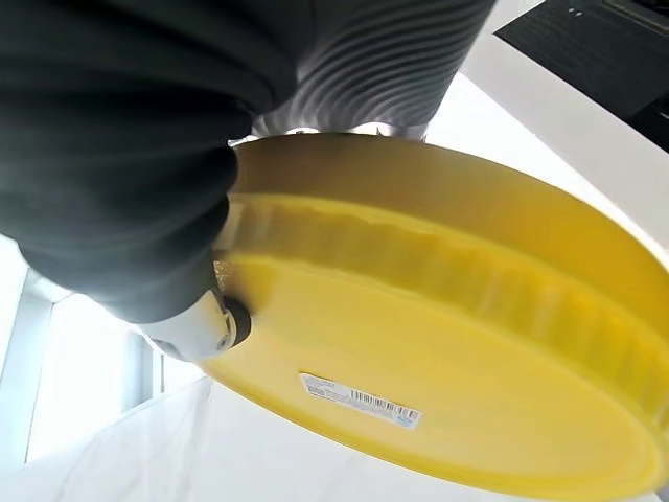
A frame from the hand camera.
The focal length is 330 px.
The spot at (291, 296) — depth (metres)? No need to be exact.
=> 0.10
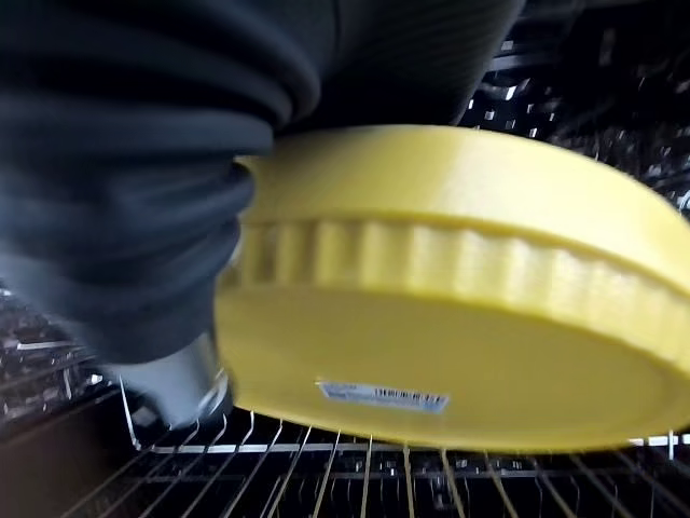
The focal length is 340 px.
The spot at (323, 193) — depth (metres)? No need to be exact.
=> 0.08
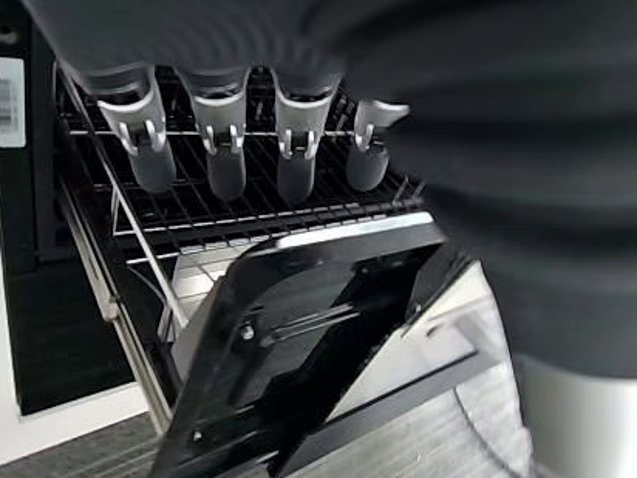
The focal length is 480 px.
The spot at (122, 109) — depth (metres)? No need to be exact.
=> 0.13
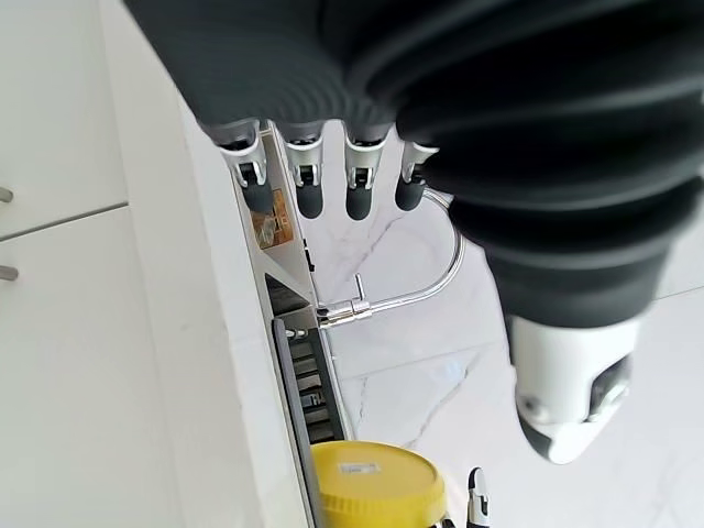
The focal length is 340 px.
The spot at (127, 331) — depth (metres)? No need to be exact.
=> 0.24
